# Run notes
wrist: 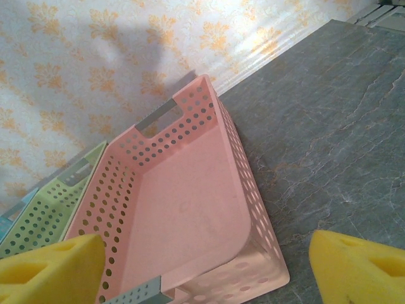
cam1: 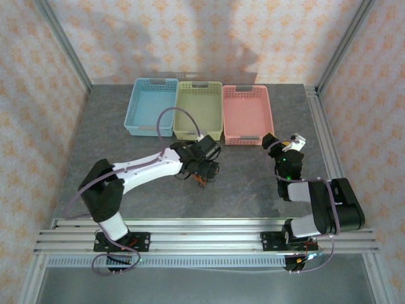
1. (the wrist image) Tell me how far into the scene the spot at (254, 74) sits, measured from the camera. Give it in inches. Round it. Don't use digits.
eighteen inches
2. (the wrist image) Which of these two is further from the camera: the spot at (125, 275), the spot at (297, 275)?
the spot at (125, 275)
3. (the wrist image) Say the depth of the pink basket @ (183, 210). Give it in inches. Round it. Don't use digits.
twelve inches
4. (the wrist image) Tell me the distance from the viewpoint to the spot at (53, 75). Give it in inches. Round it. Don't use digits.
eighteen inches
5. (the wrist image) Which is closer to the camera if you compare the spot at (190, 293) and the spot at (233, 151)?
the spot at (190, 293)
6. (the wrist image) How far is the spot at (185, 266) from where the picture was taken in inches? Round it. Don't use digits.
six inches
